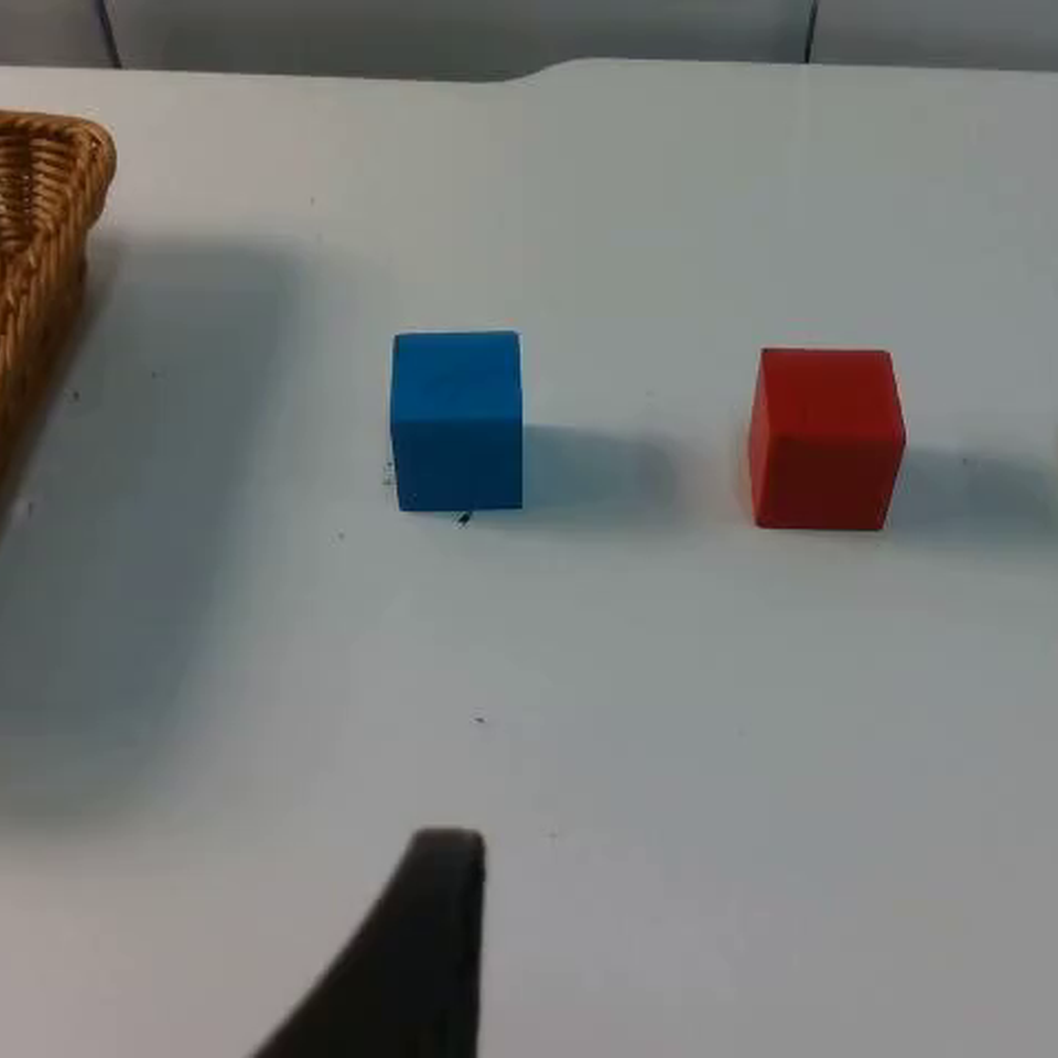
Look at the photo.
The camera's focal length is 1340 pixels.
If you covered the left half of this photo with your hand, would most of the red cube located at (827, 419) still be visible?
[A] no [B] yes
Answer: B
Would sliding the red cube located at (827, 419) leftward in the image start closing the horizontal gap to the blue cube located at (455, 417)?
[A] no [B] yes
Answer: B
